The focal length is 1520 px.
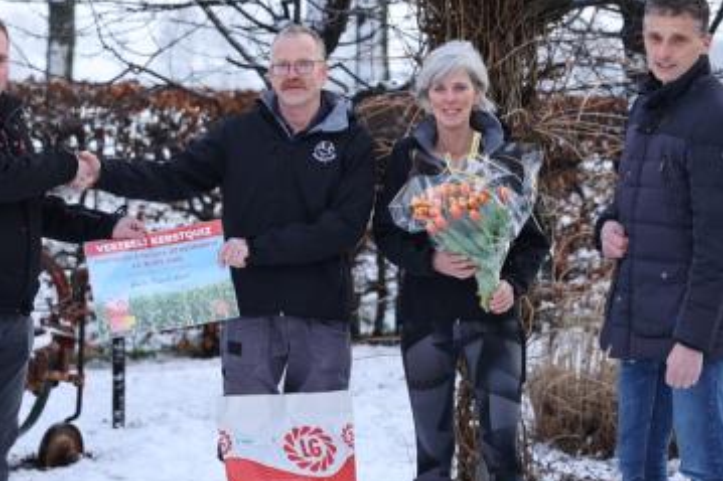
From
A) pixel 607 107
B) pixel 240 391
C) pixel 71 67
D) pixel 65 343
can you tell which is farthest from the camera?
pixel 71 67

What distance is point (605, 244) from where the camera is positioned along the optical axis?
4253mm

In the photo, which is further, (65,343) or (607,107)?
(607,107)

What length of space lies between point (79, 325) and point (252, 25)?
185 centimetres

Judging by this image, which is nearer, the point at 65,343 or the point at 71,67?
the point at 65,343

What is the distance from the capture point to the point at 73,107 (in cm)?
1024

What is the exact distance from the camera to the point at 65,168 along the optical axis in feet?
14.7

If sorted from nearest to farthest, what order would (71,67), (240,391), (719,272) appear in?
(719,272), (240,391), (71,67)

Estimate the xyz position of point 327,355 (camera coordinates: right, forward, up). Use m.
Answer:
(-0.10, 4.62, -0.35)

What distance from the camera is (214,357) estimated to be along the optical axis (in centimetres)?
1057

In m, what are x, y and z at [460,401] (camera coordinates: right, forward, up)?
(0.42, 6.38, -0.68)

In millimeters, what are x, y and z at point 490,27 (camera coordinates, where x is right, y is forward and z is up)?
(502, 5975, 831)

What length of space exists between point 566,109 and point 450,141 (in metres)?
1.95

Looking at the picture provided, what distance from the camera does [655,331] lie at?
4110mm

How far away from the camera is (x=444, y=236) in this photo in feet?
14.5

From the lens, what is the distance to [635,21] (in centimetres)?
683

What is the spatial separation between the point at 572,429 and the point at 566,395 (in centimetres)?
18

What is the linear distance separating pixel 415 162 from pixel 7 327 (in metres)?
1.33

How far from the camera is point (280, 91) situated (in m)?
4.58

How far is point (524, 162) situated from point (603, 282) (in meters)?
3.57

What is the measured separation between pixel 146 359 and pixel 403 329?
20.3 ft

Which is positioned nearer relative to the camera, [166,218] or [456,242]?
[456,242]

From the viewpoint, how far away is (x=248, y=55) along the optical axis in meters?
7.91
